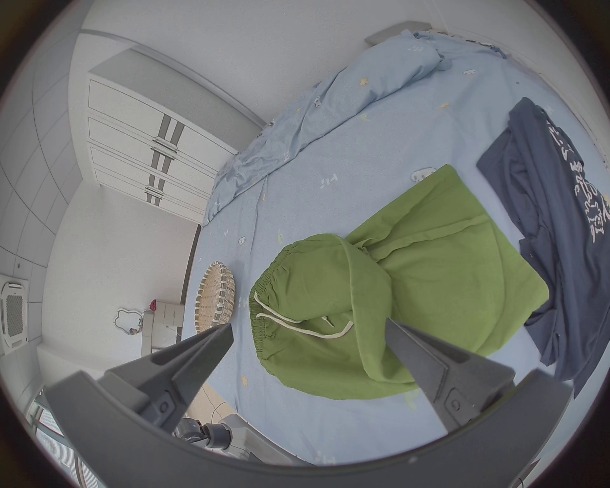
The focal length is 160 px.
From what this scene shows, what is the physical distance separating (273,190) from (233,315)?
1.502ft

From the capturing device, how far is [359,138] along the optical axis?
0.38m

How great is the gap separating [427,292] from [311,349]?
217mm

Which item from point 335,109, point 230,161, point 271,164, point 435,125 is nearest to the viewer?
point 435,125

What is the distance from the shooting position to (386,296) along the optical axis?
0.20 meters

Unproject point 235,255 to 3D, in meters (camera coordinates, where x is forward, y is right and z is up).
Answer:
(0.623, -0.272, -0.042)

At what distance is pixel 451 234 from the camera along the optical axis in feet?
0.62

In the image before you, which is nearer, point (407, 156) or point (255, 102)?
point (407, 156)

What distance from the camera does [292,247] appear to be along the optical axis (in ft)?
1.24

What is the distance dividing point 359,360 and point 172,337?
354.7 cm

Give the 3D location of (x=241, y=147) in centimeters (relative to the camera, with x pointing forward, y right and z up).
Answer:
(117.4, -51.3, 79.3)

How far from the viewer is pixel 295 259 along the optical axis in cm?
35.5

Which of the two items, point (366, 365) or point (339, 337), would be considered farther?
point (339, 337)

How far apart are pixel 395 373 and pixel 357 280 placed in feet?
0.39

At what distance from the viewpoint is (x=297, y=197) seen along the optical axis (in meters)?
0.47

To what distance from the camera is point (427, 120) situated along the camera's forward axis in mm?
256

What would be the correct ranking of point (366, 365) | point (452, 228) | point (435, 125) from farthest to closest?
point (435, 125)
point (452, 228)
point (366, 365)

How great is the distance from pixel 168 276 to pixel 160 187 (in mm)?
1728

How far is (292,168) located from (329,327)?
1.646ft

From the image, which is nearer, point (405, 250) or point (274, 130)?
point (405, 250)

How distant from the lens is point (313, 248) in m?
0.34

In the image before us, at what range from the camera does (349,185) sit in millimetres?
355

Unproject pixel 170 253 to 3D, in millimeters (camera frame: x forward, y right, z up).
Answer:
(2454, -2393, -162)
